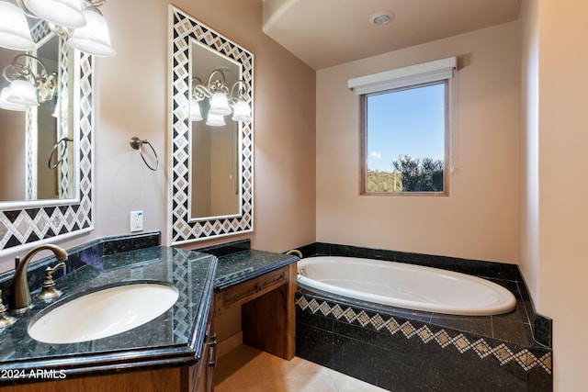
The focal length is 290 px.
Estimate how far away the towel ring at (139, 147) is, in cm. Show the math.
Edges: (132, 137), (157, 169)
True size ≈ 23.0 cm
Apparent size = √((157 - 132)² + (169 - 137)²) = 41 px
Depth = focal length · true size / apparent size = 290 · 23.0 / 41 = 162.7 cm
